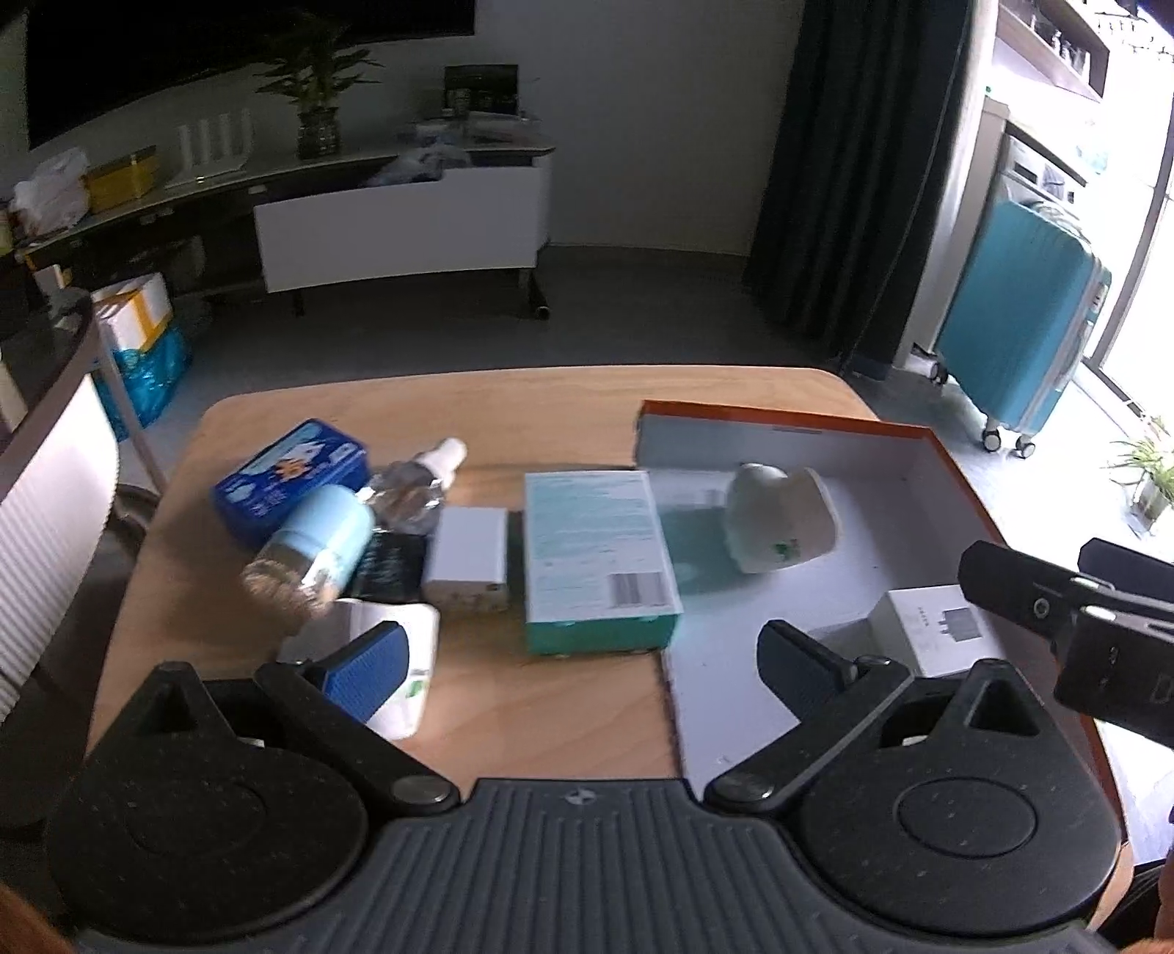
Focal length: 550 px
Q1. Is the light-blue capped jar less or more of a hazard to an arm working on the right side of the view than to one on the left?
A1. less

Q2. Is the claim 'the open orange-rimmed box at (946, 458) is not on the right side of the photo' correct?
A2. no

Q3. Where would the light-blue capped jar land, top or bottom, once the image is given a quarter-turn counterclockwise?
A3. bottom

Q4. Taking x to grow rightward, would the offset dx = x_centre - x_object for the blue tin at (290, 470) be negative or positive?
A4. positive

